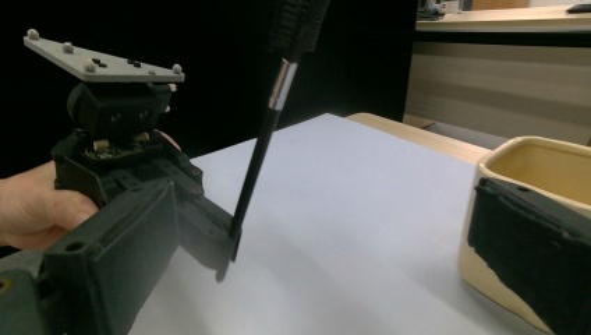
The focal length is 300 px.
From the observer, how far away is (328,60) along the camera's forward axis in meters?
1.034

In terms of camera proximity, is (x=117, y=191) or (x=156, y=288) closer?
(x=117, y=191)

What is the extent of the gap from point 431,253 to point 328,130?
0.330 meters

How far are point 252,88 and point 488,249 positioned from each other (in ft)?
2.811

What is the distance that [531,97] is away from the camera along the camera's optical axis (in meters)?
1.229

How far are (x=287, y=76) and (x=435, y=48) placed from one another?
162.5 centimetres

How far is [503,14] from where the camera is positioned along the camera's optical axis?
1.361m

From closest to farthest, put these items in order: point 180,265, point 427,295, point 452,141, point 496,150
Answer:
1. point 496,150
2. point 427,295
3. point 180,265
4. point 452,141

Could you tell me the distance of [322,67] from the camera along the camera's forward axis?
1.025 metres

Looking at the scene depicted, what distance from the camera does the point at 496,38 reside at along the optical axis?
93.8 cm

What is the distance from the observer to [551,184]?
23.6 centimetres

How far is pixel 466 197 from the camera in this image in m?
0.350

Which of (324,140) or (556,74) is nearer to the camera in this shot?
(324,140)

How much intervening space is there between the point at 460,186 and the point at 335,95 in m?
0.784

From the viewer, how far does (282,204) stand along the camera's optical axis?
14.97 inches

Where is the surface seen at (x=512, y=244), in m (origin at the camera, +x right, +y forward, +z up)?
(0.054, 0.074, -0.019)

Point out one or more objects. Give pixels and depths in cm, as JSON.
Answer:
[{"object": "cream cup", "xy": [535, 164], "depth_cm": 23.8}]

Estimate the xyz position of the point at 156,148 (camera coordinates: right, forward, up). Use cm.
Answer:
(-9.6, 21.1, 1.3)
